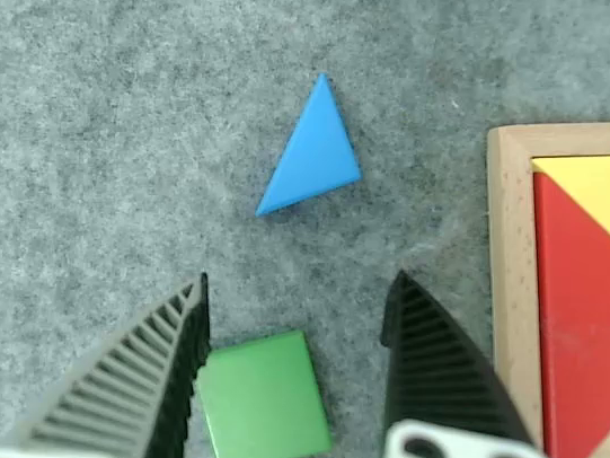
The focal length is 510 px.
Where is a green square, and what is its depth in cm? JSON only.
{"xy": [261, 403], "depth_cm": 15.3}
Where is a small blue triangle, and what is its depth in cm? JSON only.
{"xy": [312, 155], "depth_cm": 15.2}
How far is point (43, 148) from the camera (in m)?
0.161
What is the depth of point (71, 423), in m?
0.079
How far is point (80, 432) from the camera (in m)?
0.077
